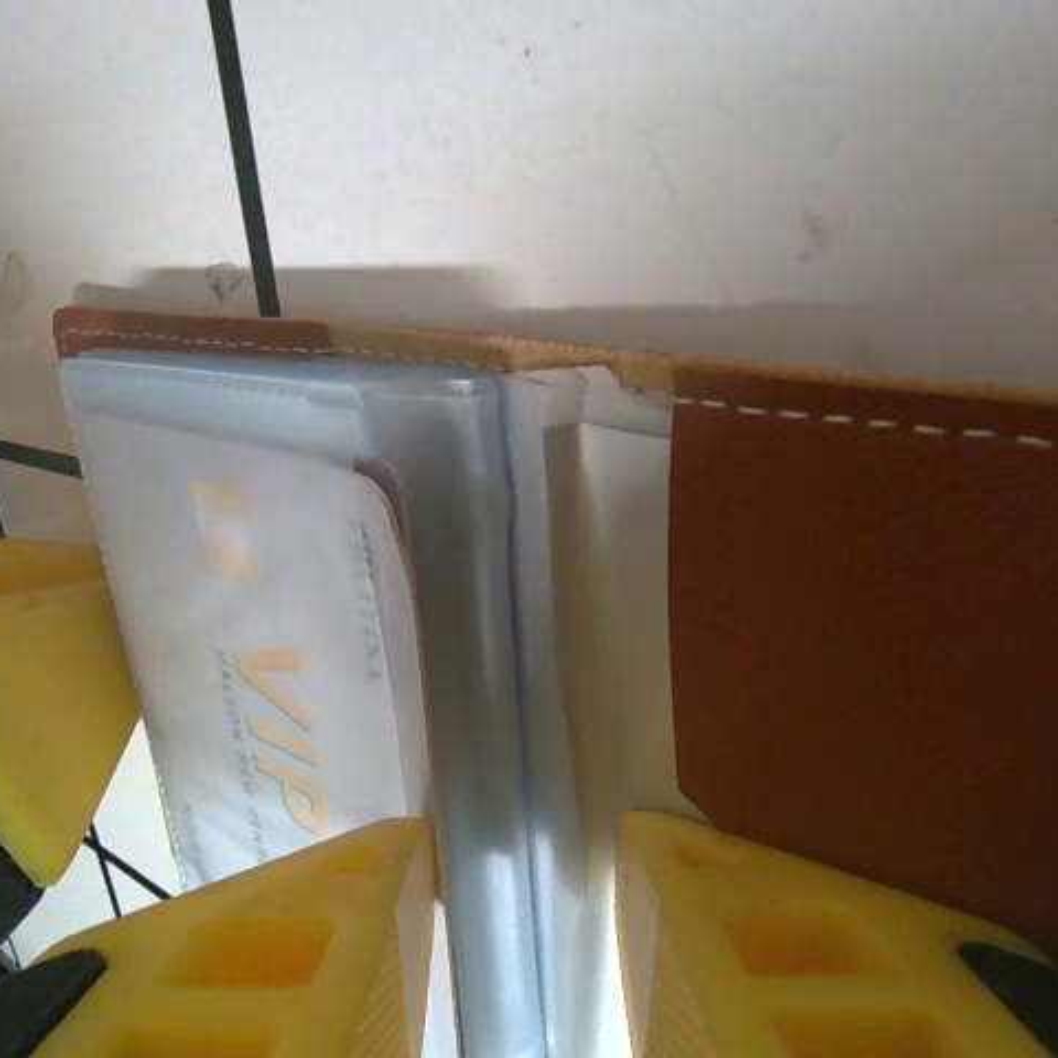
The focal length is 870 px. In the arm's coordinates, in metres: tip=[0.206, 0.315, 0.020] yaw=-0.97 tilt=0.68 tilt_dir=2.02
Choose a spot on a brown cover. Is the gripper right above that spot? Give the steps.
Brown cover: at (942, 594)
Where the gripper would land: (523, 859)
Offset right in the picture ≈ 0.035 m
Offset up in the picture ≈ 0.039 m
Picture right, in the arm's axes = (cos(yaw), sin(yaw)) = (cos(-0.97), sin(-0.97)) = (0.565, -0.825)
Picture up, in the arm's axes = (-sin(yaw), cos(yaw)) = (0.825, 0.565)
Move = offset right * picture right + offset up * picture up = 0.035 * (0.565, -0.825) + 0.039 * (0.825, 0.565) = (0.052, -0.007) m
Goal = tip + move = (0.206, 0.315) + (0.052, -0.007) = (0.258, 0.308) m
Distance to move = sqrt(0.052^2 + (-0.007)^2) = 0.052 m
Lined up (within 0.02 m)? 0.052 >= 0.02, so no
